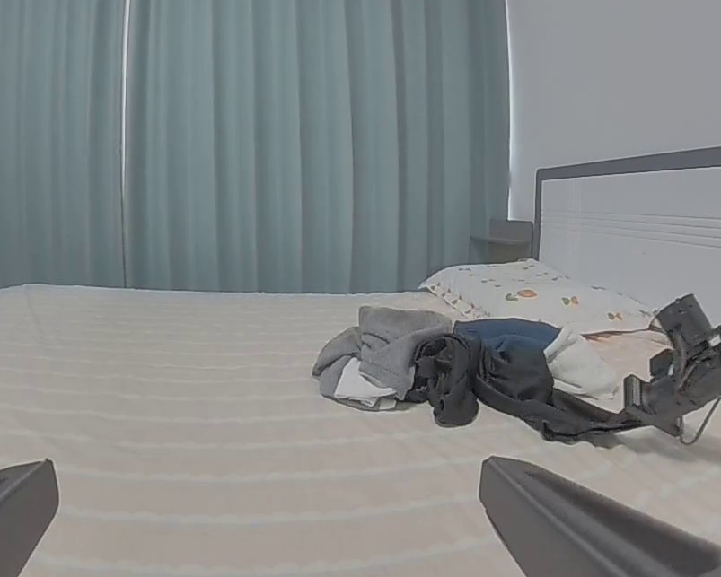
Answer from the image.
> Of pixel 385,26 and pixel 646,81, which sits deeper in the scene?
pixel 385,26
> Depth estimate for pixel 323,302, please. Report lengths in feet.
5.1
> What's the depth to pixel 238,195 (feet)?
6.2
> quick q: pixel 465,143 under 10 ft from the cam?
Yep.
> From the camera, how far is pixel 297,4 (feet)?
5.8
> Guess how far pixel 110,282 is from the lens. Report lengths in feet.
6.1
